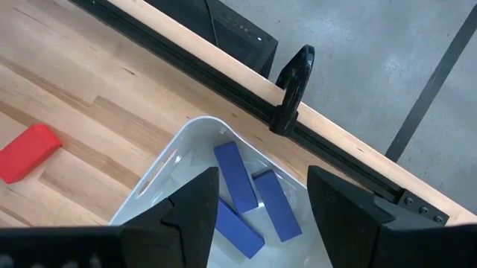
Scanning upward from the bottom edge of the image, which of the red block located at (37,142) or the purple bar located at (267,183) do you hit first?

the purple bar

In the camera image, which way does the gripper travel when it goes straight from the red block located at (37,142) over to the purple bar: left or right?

right

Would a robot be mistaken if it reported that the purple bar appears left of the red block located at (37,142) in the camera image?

yes

